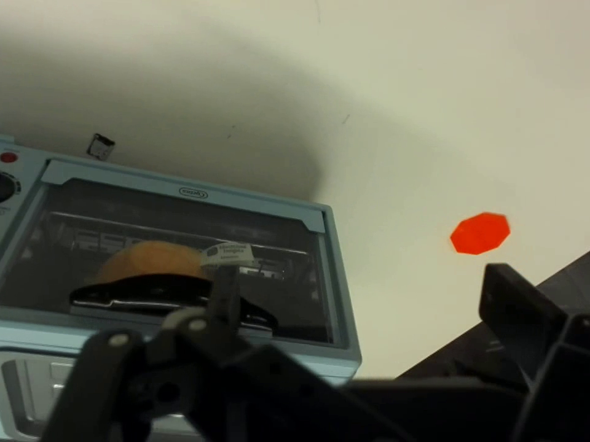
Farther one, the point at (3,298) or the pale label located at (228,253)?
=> The pale label located at (228,253)
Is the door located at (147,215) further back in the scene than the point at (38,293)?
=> Yes
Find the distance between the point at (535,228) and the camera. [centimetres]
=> Approximately 51.6 cm
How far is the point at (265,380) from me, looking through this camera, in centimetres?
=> Approximately 8.8 cm
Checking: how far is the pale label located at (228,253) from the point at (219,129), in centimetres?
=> Approximately 12.2 cm
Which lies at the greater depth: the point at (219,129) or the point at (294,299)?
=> The point at (219,129)
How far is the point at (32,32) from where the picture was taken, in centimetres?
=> Approximately 33.5 cm
